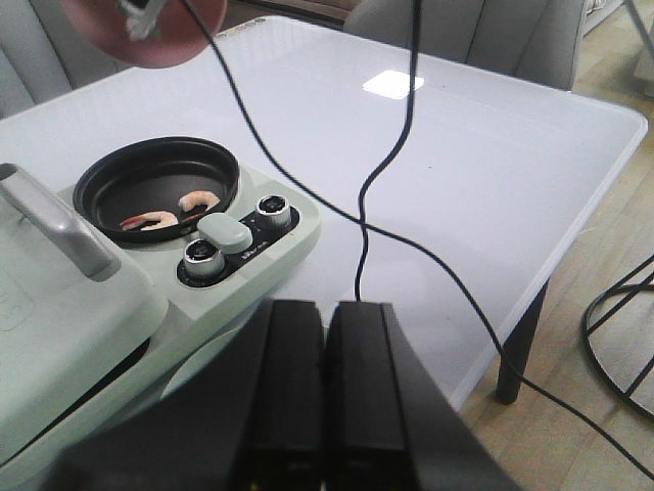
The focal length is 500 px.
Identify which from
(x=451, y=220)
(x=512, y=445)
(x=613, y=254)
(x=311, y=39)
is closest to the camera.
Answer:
(x=451, y=220)

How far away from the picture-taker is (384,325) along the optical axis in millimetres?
105

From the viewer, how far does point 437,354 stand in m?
0.444

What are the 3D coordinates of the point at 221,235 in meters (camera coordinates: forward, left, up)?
(0.424, 0.090, -0.011)

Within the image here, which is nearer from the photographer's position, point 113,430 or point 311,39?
point 113,430

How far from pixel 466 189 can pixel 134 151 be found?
0.397 m

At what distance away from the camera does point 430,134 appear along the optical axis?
28.44 inches

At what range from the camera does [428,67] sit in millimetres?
899

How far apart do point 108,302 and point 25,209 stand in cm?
10.0

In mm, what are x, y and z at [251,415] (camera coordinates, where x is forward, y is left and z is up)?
(73, 11, -28)

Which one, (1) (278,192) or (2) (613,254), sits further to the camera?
(2) (613,254)

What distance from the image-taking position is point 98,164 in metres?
0.554

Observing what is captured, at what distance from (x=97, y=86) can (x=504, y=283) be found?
2.480 feet

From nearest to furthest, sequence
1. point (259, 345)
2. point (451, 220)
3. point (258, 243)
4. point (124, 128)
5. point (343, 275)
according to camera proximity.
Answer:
point (259, 345), point (258, 243), point (343, 275), point (451, 220), point (124, 128)

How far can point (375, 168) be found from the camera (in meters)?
0.656

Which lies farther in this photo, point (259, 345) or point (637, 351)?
point (637, 351)

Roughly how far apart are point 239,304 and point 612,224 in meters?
1.714

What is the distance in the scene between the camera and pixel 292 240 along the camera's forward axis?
18.72 inches

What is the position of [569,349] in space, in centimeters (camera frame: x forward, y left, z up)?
(139.4, -66.7, -34.9)

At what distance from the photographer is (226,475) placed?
0.060 metres

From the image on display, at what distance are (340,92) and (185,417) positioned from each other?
80.9cm

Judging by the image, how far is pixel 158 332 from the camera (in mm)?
398

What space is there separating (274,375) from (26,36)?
1.382 metres
